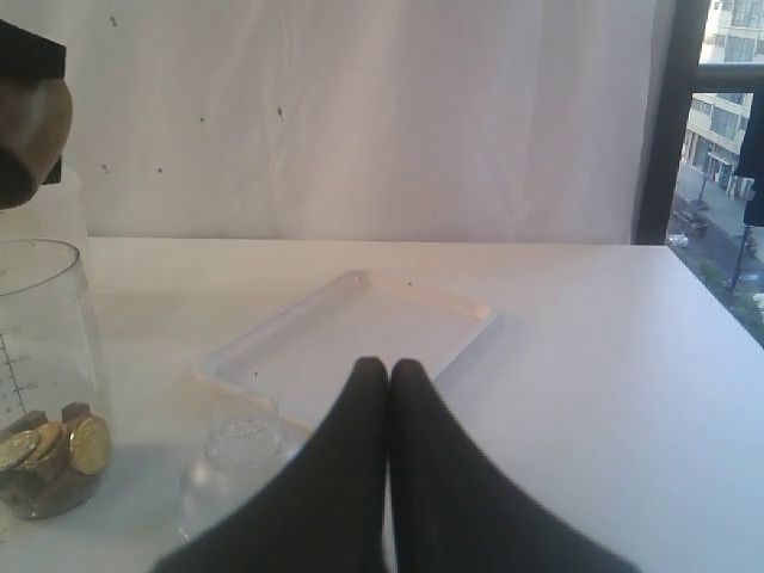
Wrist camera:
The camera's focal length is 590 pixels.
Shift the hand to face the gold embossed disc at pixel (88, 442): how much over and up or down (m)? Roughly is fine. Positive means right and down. (-0.17, 0.15)
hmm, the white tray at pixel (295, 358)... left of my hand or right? left
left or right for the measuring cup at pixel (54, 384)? left
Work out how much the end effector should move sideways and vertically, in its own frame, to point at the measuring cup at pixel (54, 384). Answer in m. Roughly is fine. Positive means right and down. (-0.18, 0.11)
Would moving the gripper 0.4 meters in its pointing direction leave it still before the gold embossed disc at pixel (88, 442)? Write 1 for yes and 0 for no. 0
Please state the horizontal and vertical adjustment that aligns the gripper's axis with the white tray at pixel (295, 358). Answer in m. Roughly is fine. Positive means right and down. (-0.07, 0.18)
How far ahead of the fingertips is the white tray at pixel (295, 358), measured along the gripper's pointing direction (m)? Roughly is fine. 0.35
